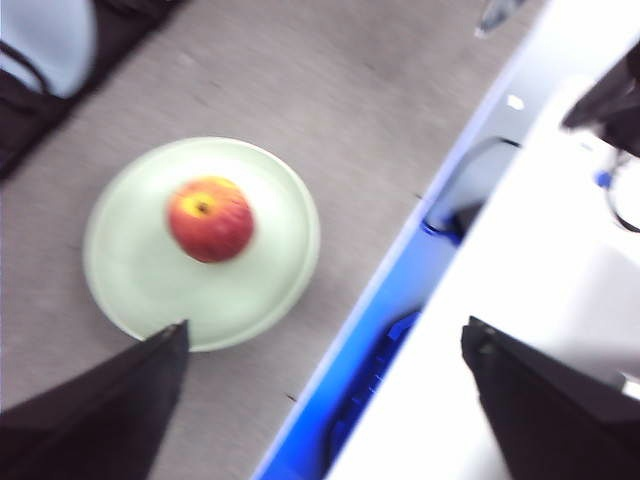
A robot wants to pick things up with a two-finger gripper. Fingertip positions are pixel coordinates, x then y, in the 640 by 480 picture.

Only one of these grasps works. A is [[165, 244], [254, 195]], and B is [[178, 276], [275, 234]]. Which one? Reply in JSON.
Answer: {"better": "A", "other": "slips"}

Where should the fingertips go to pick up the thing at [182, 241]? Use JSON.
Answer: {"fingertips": [[164, 249], [258, 195]]}

